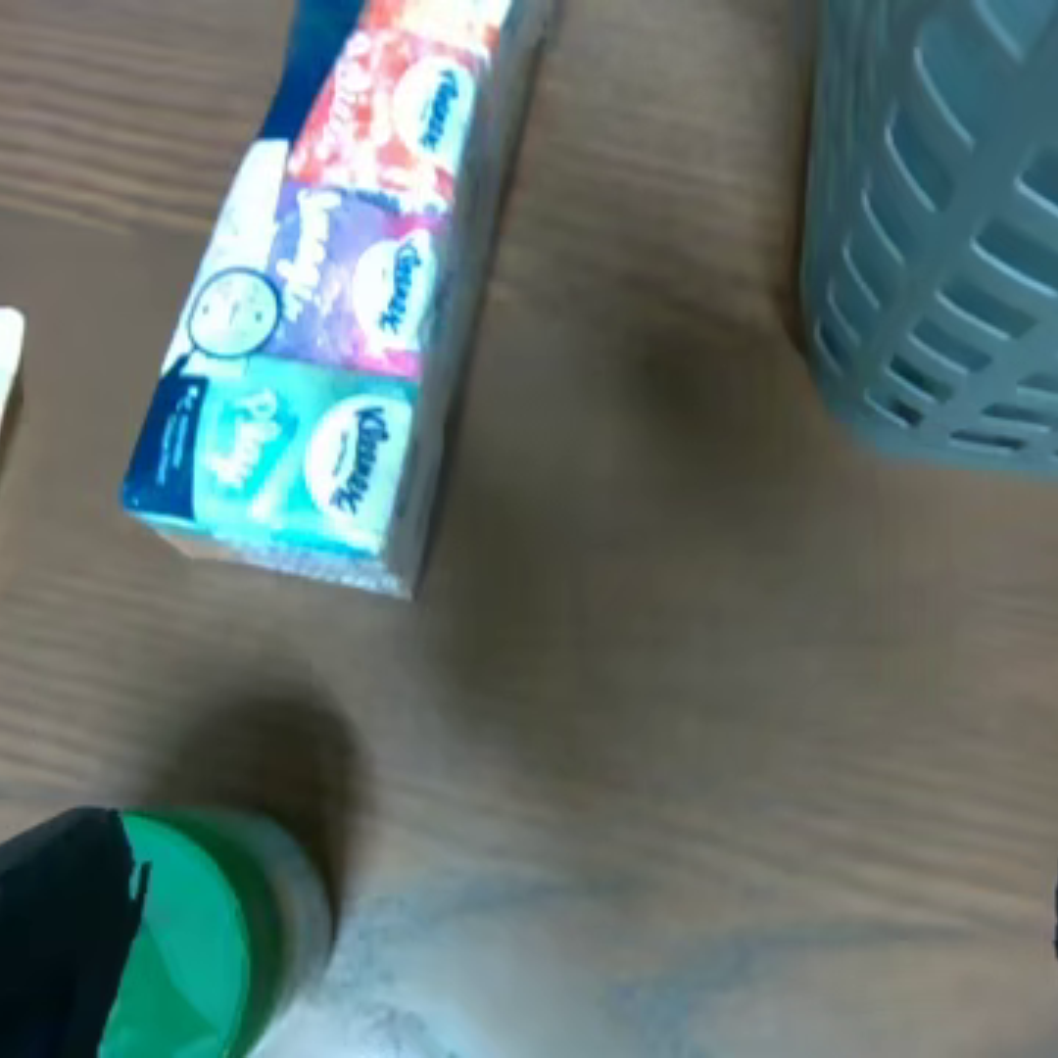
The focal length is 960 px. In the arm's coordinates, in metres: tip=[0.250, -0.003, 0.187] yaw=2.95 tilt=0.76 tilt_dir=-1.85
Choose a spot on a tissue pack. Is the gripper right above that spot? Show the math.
Tissue pack: pixel (345, 280)
Spot straight below the gripper: (543, 838)
Offset right in the image ~ -0.061 m
Offset up in the image ~ 0.151 m
Image right, in the arm's axes = (cos(yaw), sin(yaw)) = (cos(2.95), sin(2.95)) = (-0.982, 0.190)
Image up, in the arm's axes = (-sin(yaw), cos(yaw)) = (-0.190, -0.982)
Move = offset right * image right + offset up * image up = -0.061 * (-0.982, 0.190) + 0.151 * (-0.190, -0.982) = (0.031, -0.160) m
New position = tip + move = (0.250, -0.003) + (0.031, -0.160) = (0.281, -0.163) m
Length of the move = sqrt(0.031**2 + (-0.160)**2) = 0.163 m
Lined up (within 0.02 m)? 0.163 >= 0.02, so no
